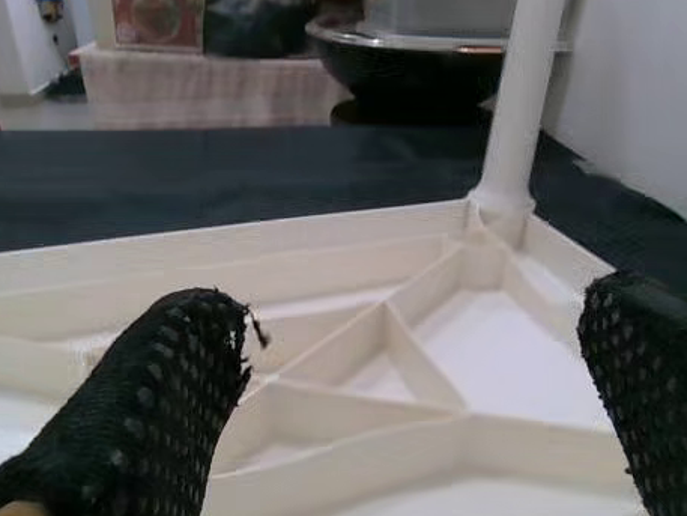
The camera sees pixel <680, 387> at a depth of 70 mm.
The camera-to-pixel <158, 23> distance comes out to 1095 mm.
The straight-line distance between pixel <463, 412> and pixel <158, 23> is 1043 mm.
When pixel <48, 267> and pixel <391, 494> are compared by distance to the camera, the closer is pixel <391, 494>.
